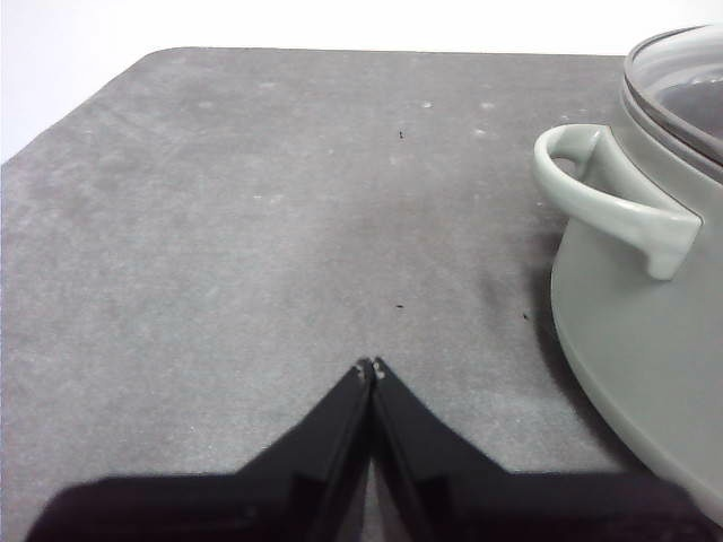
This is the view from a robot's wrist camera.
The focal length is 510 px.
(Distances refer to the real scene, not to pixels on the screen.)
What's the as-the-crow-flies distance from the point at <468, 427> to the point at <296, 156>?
About 29.9 centimetres, straight-line.
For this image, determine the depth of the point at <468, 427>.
Roughly 23.7 centimetres from the viewpoint.
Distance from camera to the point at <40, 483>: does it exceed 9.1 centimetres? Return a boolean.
true
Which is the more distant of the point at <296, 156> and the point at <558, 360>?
That would be the point at <296, 156>.
